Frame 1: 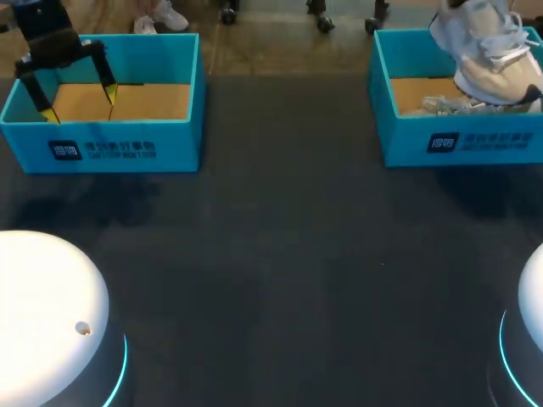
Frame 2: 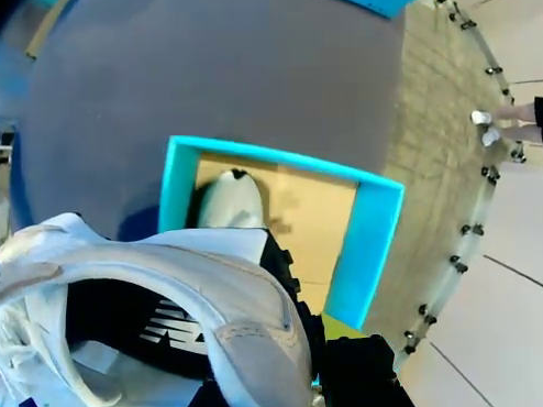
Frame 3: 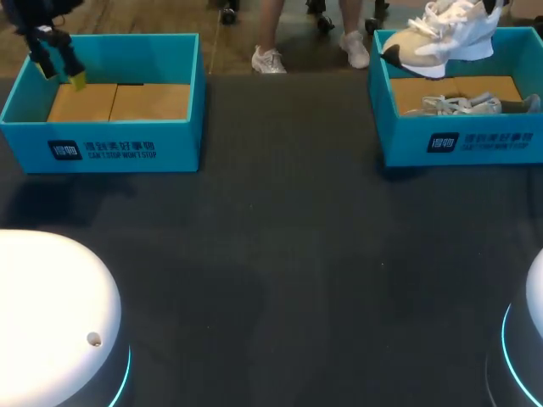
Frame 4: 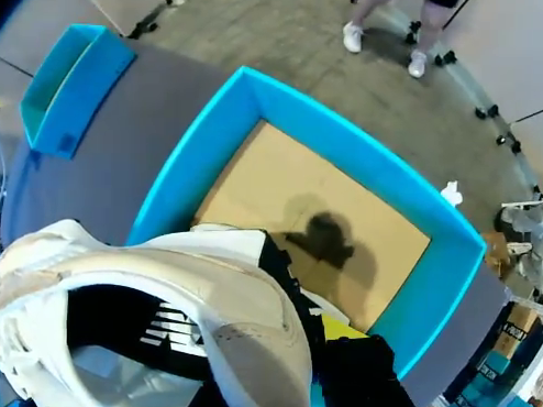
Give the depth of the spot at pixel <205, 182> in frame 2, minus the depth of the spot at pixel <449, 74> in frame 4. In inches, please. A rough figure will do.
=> -28 inches.
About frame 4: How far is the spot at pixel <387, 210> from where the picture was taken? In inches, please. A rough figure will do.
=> Roughly 13 inches.
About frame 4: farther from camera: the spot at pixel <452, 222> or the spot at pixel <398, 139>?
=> The spot at pixel <398, 139>.
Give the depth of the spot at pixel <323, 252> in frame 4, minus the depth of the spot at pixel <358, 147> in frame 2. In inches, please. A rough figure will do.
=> -2 inches.
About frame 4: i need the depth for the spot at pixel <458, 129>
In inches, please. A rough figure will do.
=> Roughly 42 inches.
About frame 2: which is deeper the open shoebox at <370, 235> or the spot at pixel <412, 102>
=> The spot at pixel <412, 102>.
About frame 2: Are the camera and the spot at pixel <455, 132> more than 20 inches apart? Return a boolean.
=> True
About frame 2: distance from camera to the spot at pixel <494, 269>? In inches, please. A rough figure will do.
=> Roughly 41 inches.
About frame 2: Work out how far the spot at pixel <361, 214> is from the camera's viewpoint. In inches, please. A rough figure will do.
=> Roughly 15 inches.
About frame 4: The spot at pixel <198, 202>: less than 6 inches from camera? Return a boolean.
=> False
